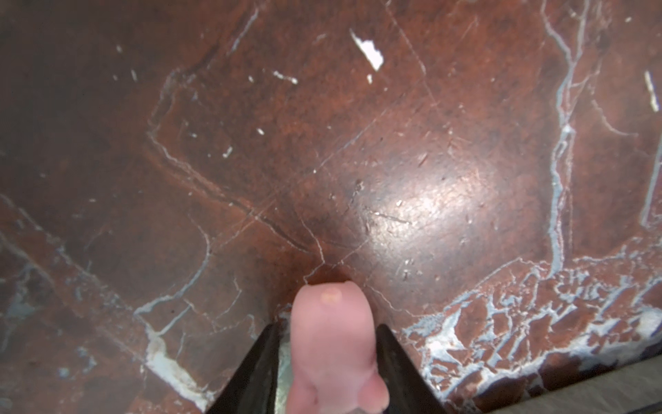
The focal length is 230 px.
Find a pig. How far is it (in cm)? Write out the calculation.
Location: (327, 360)
Edges: (291, 347), (375, 347)
Size in the image = 375 - 291 = 84 px
Physical size ~ 3.0 cm
Depth = focal length * physical size / size in the image = 230 * 3.0 / 84 = 8.2 cm
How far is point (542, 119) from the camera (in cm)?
8.6
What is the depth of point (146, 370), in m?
0.10
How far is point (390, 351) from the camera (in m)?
0.08
